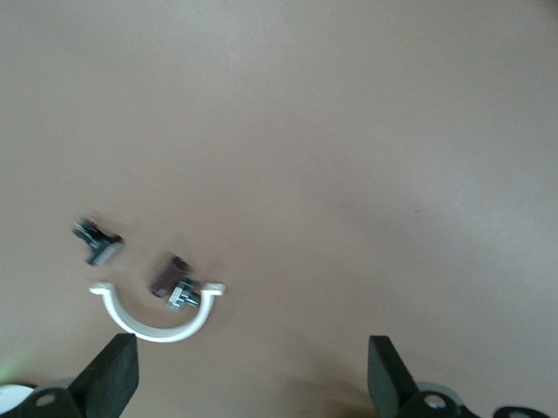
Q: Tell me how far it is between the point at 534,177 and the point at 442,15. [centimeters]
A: 25.4
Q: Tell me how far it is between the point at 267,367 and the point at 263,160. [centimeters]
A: 34.0
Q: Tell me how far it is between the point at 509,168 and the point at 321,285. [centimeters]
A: 31.3
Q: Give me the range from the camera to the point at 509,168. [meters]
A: 0.539
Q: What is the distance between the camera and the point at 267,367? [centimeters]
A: 64.0
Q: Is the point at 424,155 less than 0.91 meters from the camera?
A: yes
